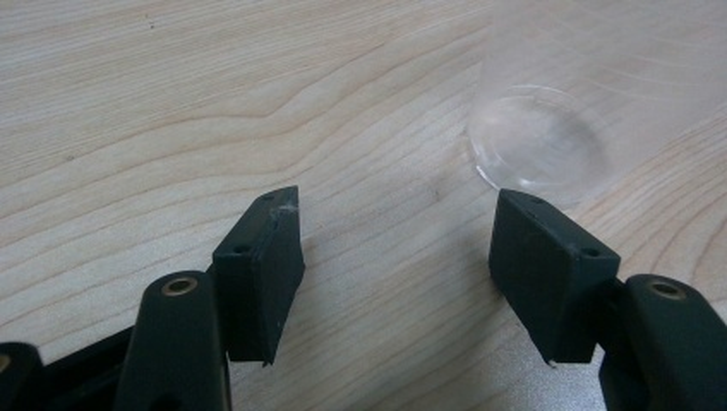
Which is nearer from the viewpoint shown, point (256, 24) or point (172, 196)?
point (172, 196)

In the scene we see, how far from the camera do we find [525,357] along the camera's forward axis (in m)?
0.097

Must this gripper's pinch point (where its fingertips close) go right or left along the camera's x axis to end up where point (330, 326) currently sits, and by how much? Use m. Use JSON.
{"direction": "left", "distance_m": 0.019}

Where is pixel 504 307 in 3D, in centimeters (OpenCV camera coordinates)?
(3.9, 2.8, 10.3)

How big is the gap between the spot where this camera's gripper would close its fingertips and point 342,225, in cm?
1.6

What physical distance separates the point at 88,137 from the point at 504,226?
140 mm

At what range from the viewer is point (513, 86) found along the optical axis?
142 millimetres

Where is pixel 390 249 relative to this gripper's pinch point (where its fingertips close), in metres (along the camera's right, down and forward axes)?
(-0.002, 0.005, -0.002)

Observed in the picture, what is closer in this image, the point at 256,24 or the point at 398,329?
the point at 398,329

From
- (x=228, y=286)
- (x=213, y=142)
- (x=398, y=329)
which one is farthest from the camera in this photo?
(x=213, y=142)

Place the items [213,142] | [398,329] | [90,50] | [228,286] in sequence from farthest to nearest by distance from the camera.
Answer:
1. [90,50]
2. [213,142]
3. [398,329]
4. [228,286]

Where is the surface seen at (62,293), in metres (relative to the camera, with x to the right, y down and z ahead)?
(-0.085, 0.025, 0.104)

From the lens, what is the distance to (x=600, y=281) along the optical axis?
0.217ft

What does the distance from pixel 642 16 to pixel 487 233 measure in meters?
0.134

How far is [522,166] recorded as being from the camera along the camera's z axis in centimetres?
12.3

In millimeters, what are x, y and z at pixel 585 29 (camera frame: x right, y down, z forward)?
(95, -76, 158)

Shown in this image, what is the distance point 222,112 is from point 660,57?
175 mm

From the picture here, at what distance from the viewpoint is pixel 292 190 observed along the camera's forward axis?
3.72 inches

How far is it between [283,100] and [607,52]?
0.133 metres

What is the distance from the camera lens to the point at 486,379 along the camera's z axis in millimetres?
95

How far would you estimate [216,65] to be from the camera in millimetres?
147

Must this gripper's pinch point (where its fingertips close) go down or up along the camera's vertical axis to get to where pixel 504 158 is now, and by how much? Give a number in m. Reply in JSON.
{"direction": "up", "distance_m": 0.023}

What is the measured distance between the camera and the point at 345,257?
0.361ft

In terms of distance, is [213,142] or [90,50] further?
[90,50]

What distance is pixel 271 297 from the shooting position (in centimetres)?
7.2

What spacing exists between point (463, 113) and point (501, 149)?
2.0 centimetres
